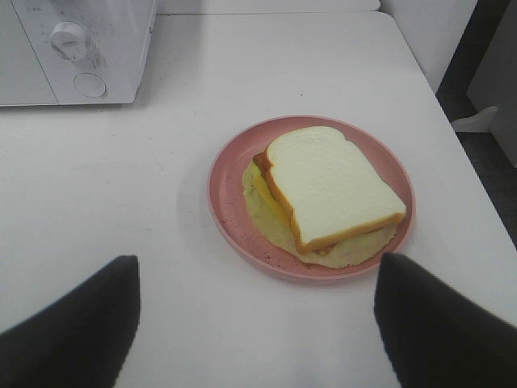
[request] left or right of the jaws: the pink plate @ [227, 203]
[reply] left
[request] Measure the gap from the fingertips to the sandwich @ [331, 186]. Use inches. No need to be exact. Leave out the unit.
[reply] 11
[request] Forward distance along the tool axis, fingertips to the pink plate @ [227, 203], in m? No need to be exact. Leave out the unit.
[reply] 0.29
